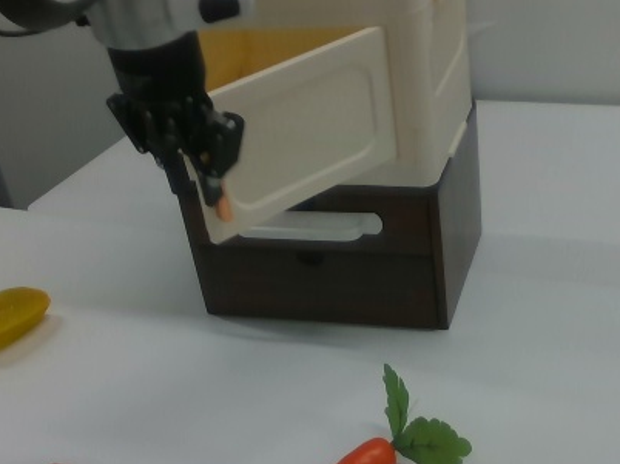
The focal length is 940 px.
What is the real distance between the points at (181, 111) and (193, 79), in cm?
3.6
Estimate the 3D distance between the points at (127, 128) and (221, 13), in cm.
17.2
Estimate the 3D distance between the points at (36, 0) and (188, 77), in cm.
17.2
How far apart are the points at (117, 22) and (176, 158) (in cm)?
18.1
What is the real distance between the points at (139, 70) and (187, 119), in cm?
6.7
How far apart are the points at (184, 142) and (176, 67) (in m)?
0.08
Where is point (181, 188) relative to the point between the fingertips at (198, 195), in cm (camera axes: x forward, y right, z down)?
0.5, -1.7, -0.6
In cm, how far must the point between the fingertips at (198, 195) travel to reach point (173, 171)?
3.2
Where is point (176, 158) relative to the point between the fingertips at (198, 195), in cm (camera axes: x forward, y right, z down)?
-1.5, -1.8, -3.3
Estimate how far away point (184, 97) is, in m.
0.78
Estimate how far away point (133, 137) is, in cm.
86.5
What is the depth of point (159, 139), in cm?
84.2
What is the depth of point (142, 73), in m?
0.76
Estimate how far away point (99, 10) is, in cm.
71.6
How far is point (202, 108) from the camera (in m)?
0.80
